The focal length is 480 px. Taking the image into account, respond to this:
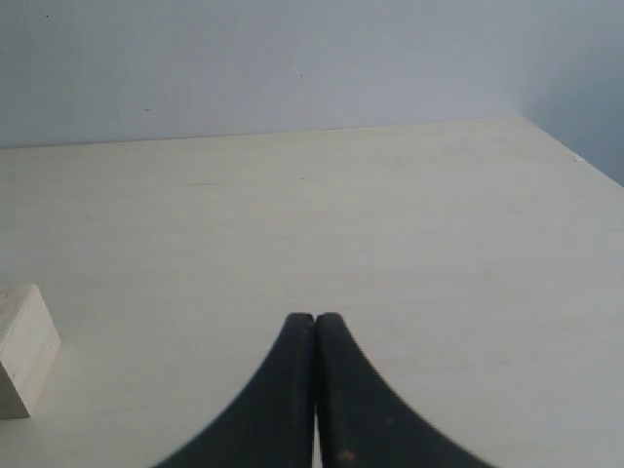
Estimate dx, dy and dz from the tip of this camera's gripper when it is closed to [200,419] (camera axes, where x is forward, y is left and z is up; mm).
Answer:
(179, 70, -93)

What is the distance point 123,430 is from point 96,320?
10.5 cm

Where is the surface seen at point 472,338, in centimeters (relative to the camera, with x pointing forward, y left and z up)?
(35.4, -11.8, -9.0)

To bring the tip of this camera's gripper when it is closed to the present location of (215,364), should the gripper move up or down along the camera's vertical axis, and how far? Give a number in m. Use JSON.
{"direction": "down", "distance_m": 0.070}

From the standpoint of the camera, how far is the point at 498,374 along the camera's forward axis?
0.327 m

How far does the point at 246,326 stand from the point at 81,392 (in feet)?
0.381

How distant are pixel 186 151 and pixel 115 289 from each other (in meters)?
0.286

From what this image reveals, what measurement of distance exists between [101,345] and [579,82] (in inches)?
28.97

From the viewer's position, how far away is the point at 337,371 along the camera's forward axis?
8.6 centimetres

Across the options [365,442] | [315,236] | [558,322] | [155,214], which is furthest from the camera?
[155,214]

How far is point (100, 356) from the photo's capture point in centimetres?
34.2

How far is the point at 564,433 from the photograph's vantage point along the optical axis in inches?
11.42

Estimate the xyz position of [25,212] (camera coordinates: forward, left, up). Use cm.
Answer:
(51.4, 30.1, 0.3)

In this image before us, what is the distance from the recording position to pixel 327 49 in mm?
656

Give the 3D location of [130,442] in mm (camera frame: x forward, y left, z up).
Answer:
(287, 107, -134)

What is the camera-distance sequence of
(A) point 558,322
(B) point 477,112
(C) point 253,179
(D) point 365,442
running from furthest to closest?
(B) point 477,112, (C) point 253,179, (A) point 558,322, (D) point 365,442

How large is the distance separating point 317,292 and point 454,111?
45.1 centimetres

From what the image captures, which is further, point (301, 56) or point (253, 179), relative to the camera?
point (301, 56)

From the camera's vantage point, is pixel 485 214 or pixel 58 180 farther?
pixel 58 180

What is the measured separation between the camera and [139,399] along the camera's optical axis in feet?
1.025

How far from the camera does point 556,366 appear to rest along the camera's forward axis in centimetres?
33.3

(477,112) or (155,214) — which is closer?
(155,214)

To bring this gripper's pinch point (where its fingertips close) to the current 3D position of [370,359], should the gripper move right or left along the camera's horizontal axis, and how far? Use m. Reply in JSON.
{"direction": "right", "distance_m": 0.041}

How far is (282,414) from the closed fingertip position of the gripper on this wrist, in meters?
0.047

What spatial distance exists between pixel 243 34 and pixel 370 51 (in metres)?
0.175

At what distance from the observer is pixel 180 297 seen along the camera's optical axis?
0.394 m

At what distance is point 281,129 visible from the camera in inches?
27.97
